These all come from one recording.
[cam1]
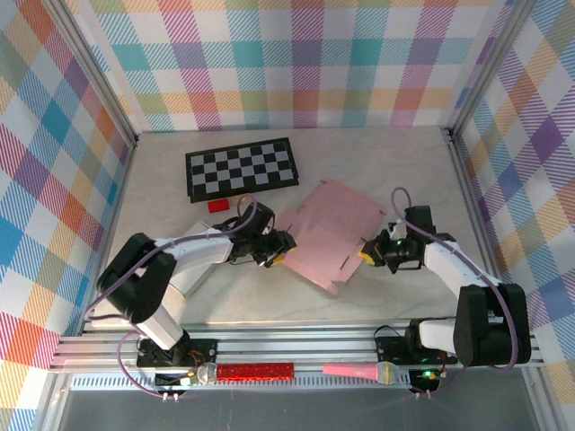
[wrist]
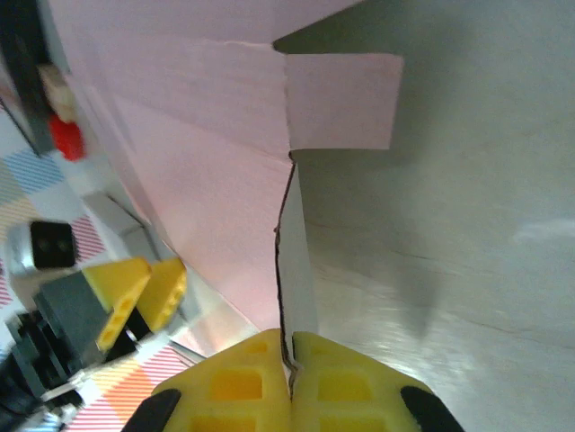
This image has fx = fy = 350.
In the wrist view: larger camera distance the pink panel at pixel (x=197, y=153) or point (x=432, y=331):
The pink panel at pixel (x=197, y=153).
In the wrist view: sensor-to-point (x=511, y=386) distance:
13 centimeters.
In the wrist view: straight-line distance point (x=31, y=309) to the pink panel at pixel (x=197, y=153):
17 centimeters.
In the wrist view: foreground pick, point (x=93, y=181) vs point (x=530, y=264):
Point (x=530, y=264).
